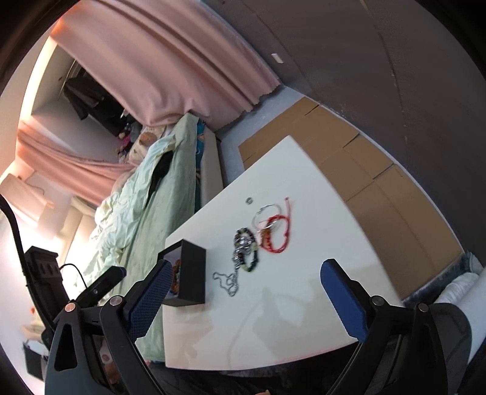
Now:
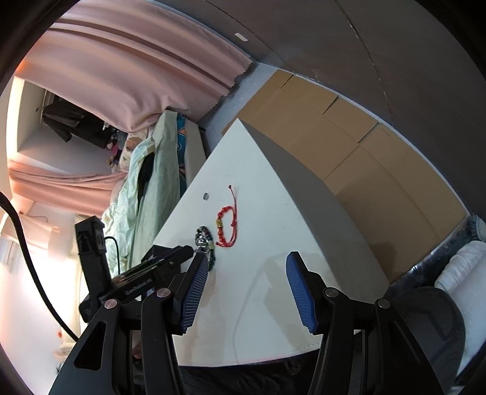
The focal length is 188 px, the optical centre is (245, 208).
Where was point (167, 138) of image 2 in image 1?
[187, 140]
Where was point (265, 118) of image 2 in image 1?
hidden
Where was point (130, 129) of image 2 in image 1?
[148, 123]
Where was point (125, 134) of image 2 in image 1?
[140, 127]
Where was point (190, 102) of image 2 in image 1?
[213, 110]
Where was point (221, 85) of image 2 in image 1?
[246, 101]
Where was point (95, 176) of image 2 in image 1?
[101, 162]
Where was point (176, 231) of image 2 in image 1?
[205, 229]
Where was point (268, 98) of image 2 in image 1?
[291, 123]
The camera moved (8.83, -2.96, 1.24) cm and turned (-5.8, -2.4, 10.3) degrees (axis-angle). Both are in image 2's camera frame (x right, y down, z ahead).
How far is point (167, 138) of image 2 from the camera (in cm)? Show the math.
In image 1: (187, 140)
Lens distortion: too large to triangulate
Estimated depth ≈ 105.3 cm
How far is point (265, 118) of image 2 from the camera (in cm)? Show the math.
In image 1: hidden, so can't triangulate
Estimated depth ≈ 102.4 cm
